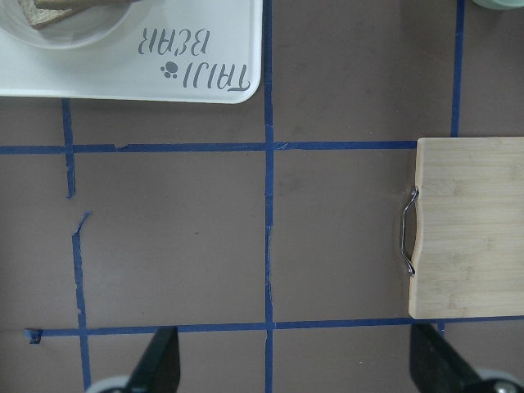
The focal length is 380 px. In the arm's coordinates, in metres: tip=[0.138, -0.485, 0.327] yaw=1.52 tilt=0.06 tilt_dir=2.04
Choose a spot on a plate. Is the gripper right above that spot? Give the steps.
Plate: at (86, 28)
Where the gripper would land: (260, 221)
Error right in the picture ≈ -0.197 m
Error up in the picture ≈ 0.232 m
Picture right, in the arm's axes = (cos(yaw), sin(yaw)) = (cos(1.52), sin(1.52)) = (0.051, 0.999)
Picture up, in the arm's axes = (-sin(yaw), cos(yaw)) = (-0.999, 0.051)
Move = error right × picture right + error up × picture up = -0.197 × (0.051, 0.999) + 0.232 × (-0.999, 0.051) = (-0.242, -0.185) m
Goal = tip + move = (0.138, -0.485) + (-0.242, -0.185) = (-0.104, -0.670) m
Distance to move = √((-0.242)² + (-0.185)²) = 0.305 m
Lined up (within 0.02 m)? 0.305 ≥ 0.02, so no
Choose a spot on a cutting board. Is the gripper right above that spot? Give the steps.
Cutting board: at (468, 251)
Where the gripper would land: (260, 221)
Error right in the picture ≈ 0.267 m
Error up in the picture ≈ -0.046 m
Picture right, in the arm's axes = (cos(yaw), sin(yaw)) = (cos(1.52), sin(1.52)) = (0.051, 0.999)
Picture up, in the arm's axes = (-sin(yaw), cos(yaw)) = (-0.999, 0.051)
Move = error right × picture right + error up × picture up = 0.267 × (0.051, 0.999) + (-0.046) × (-0.999, 0.051) = (0.060, 0.264) m
Goal = tip + move = (0.138, -0.485) + (0.060, 0.264) = (0.198, -0.221) m
Distance to move = √(0.060² + 0.264²) = 0.271 m
Lined up (within 0.02 m)? 0.271 ≥ 0.02, so no
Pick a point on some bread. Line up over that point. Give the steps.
Bread: at (38, 18)
Where the gripper would land: (260, 221)
Error right in the picture ≈ -0.241 m
Error up in the picture ≈ 0.238 m
Picture right, in the arm's axes = (cos(yaw), sin(yaw)) = (cos(1.52), sin(1.52)) = (0.051, 0.999)
Picture up, in the arm's axes = (-sin(yaw), cos(yaw)) = (-0.999, 0.051)
Move = error right × picture right + error up × picture up = -0.241 × (0.051, 0.999) + 0.238 × (-0.999, 0.051) = (-0.250, -0.229) m
Goal = tip + move = (0.138, -0.485) + (-0.250, -0.229) = (-0.112, -0.714) m
Distance to move = √((-0.250)² + (-0.229)²) = 0.339 m
Lined up before the move (within 0.02 m)? 0.339 ≥ 0.02, so no
